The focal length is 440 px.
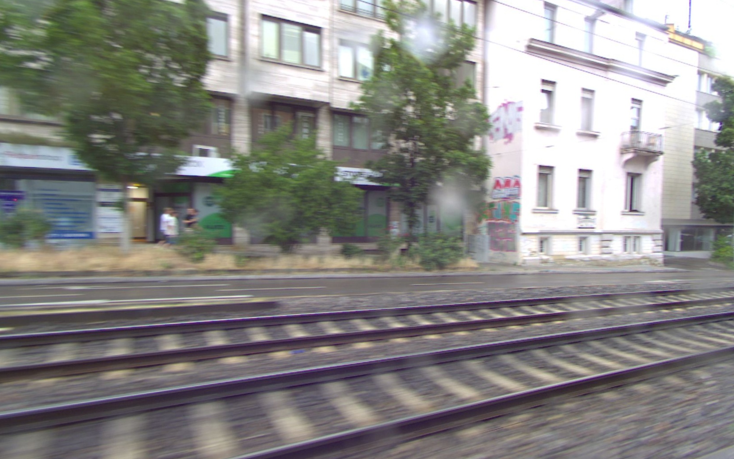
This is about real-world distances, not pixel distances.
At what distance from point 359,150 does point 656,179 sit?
19.4m

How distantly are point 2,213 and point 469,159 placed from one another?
16.0 m

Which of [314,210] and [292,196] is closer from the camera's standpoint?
[292,196]

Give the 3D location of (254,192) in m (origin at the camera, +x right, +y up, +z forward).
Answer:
(-3.74, 1.17, 14.75)

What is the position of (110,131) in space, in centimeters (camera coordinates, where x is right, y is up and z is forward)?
(-844, 309, 1477)

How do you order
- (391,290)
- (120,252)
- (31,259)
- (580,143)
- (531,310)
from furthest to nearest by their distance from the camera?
(580,143), (120,252), (31,259), (391,290), (531,310)

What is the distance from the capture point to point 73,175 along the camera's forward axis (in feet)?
65.8

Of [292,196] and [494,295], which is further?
[292,196]

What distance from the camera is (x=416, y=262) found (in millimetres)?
17842

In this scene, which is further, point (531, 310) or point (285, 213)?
point (285, 213)

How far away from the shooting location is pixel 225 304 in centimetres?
731

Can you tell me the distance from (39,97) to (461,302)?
482 inches

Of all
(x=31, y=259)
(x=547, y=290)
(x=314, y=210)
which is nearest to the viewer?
(x=547, y=290)

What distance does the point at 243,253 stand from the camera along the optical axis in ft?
50.0

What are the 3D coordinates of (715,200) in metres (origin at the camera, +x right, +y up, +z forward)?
(24.57, 1.93, 30.38)

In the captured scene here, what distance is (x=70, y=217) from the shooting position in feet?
57.2

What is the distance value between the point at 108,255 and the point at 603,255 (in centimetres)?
2451

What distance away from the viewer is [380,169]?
19.2 m

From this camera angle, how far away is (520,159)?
22399 mm

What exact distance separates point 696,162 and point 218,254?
33.4m

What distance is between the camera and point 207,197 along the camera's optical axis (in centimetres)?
1956

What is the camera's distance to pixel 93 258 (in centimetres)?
1284

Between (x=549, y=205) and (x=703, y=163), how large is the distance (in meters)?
16.4
